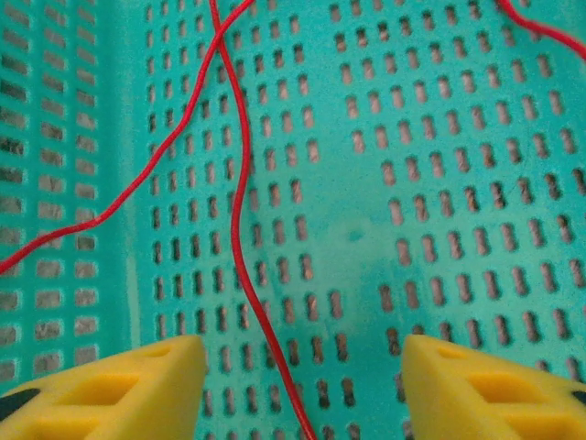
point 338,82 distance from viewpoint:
5.7 in
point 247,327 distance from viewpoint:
5.4 in
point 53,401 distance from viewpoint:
2.4 in
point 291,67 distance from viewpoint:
6.0 in
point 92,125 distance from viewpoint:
6.1 in
